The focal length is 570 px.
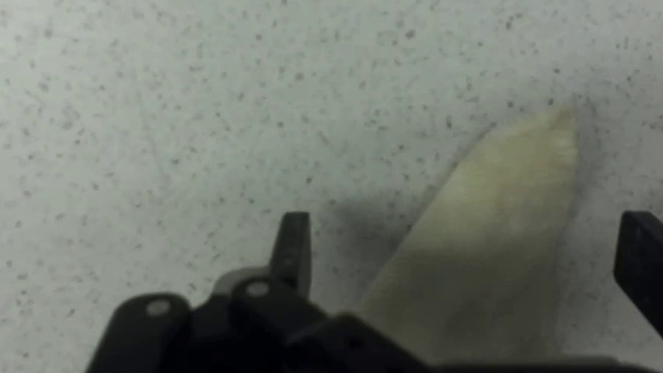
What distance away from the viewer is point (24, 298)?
0.609 ft

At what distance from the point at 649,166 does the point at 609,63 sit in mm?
40

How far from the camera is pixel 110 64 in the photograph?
171mm

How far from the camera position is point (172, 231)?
7.27 inches

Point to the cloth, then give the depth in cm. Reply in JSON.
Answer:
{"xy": [496, 211], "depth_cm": 17.6}

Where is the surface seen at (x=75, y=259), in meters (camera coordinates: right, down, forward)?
(-0.081, 0.023, 0.184)

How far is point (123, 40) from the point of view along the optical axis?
16.9 centimetres

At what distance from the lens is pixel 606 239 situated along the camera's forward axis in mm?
199

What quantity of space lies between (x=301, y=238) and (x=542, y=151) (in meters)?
0.082

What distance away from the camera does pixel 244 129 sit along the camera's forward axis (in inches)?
7.04

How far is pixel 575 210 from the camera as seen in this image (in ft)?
0.641

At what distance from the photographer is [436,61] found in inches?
7.04

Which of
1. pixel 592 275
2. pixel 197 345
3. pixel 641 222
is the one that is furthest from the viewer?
pixel 592 275

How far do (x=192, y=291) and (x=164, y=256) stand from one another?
1.5 centimetres

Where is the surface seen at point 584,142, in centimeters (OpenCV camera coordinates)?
(8.6, -1.5, 19.0)

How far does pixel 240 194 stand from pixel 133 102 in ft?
0.141

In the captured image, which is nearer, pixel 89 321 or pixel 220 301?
pixel 220 301

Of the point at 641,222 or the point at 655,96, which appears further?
the point at 655,96
